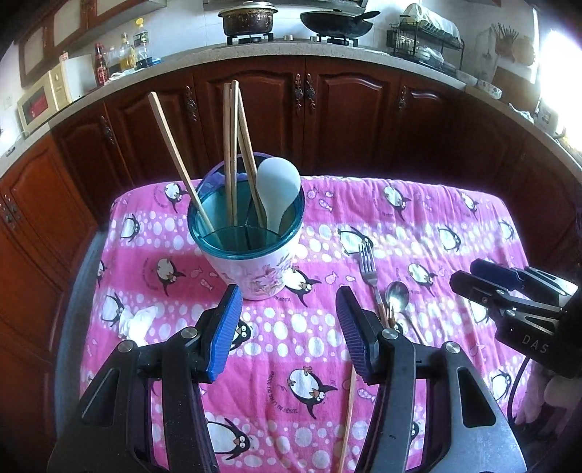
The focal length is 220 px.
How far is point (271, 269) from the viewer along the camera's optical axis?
218mm

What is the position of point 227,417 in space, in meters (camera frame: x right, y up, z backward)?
(-0.065, -0.194, -0.177)

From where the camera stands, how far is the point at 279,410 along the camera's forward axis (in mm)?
187

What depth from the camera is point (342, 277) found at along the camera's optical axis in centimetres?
30.1

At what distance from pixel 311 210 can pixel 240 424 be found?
1.028ft

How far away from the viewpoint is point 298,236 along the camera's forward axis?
21.9 cm

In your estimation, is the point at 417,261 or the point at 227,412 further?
the point at 417,261

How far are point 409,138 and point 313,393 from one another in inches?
42.64

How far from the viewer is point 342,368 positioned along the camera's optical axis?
220 mm

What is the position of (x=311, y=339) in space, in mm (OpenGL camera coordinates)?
(29, -120, -245)

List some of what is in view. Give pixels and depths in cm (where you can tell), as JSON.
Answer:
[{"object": "white rice paddle", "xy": [278, 189], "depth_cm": 23.7}, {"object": "stray chopstick", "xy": [349, 418], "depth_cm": 17.6}, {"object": "holder cup", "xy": [247, 247]}, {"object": "crumpled white tissue", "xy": [138, 320], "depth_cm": 23.9}]

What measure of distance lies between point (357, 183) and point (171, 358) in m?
0.360

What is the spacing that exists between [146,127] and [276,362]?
0.932 m

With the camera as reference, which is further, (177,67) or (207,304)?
(177,67)

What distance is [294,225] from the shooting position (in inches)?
8.26

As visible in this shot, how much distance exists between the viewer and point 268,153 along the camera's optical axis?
89.3cm

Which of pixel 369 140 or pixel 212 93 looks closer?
pixel 212 93

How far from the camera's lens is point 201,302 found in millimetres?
273
